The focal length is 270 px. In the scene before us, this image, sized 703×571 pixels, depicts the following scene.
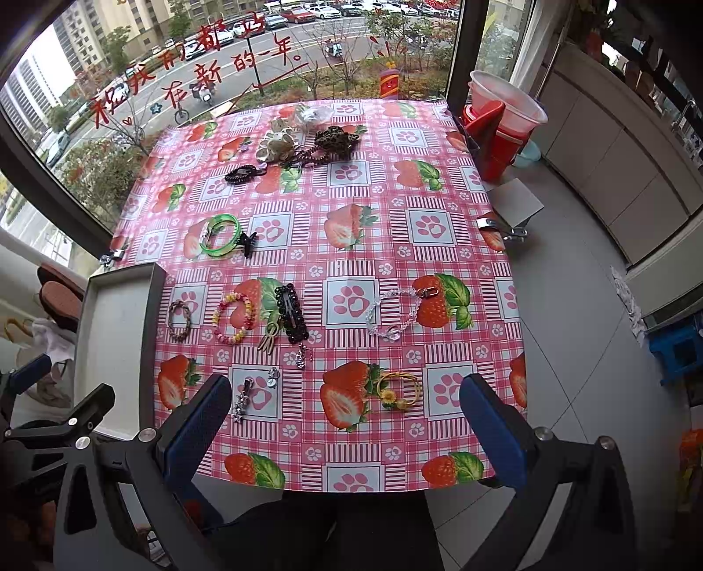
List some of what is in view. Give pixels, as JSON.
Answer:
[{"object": "blue stool", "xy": [677, 352]}, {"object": "yellow flower band", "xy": [399, 390]}, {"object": "clear chain", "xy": [391, 313]}]

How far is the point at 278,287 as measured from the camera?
1.216 feet

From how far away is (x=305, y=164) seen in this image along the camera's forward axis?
46.5cm

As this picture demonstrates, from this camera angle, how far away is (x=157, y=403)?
32.0 centimetres

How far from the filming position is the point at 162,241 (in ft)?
1.392

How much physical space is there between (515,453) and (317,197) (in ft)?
1.451

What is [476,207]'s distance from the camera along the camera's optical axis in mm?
419

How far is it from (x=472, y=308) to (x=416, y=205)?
7.49 inches

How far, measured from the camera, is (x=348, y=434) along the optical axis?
0.303m

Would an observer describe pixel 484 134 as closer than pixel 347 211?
No

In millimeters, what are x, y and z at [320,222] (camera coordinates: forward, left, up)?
(414, 38, 123)

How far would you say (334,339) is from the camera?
0.346m

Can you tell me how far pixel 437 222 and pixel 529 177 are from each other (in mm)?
1352

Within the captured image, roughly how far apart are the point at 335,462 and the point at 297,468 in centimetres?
4.9

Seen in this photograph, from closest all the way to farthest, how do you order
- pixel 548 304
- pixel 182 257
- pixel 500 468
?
pixel 500 468 → pixel 182 257 → pixel 548 304

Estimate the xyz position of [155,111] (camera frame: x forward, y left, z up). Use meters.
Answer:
(0.507, 0.562, 0.564)

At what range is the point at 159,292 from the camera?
1.230 feet

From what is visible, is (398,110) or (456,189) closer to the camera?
(456,189)
